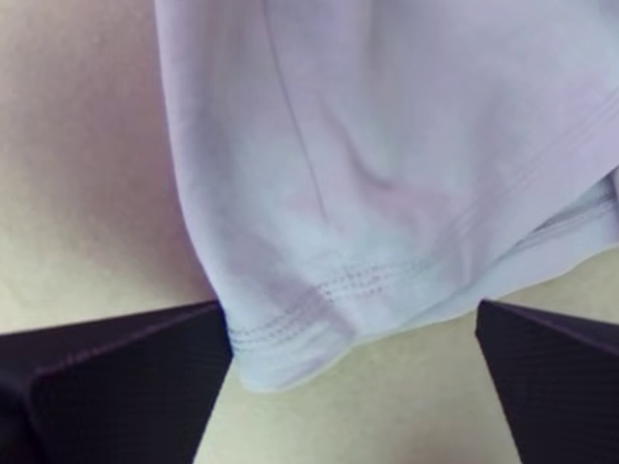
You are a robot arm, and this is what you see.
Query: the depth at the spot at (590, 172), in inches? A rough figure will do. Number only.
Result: 5
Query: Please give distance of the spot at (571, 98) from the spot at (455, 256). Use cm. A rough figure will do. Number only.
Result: 6
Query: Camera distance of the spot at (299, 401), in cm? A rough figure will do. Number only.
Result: 13
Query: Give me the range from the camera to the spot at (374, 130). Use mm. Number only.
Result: 110
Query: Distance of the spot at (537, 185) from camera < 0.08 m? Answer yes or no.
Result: no
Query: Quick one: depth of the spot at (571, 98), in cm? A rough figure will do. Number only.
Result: 11
